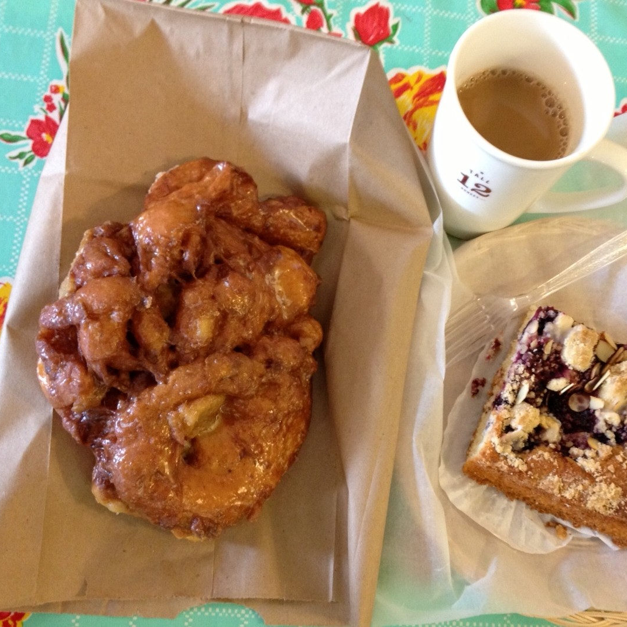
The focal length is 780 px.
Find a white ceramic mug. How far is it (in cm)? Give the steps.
Pixel: (506, 175)
Edges: (485, 232), (563, 21)
Apparent size = √((563 − 485)² + (232 − 21)²) = 225 px
Actual size ≈ 10.1 cm
Distance = focal length × actual size / apparent size = 780 × 10.1 / 225 = 35.0 cm
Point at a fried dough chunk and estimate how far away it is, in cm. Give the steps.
Pixel: (190, 350)
Edges: (160, 524), (220, 163)
Apparent size = √((220 − 160)² + (524 − 163)²) = 366 px
Actual size ≈ 16.1 cm
Distance = focal length × actual size / apparent size = 780 × 16.1 / 366 = 34.3 cm
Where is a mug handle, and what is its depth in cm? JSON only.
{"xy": [596, 196], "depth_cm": 38.6}
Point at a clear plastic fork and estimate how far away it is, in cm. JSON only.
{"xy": [503, 307], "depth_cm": 41.6}
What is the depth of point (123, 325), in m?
0.32
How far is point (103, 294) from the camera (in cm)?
32.1
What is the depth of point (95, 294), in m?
0.32
